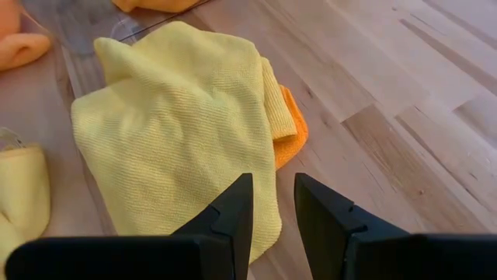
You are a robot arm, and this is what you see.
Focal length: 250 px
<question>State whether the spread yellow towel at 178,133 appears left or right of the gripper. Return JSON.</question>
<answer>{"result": "left"}</answer>
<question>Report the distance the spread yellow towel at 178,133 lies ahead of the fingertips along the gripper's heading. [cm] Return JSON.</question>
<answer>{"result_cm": 7.8}</answer>
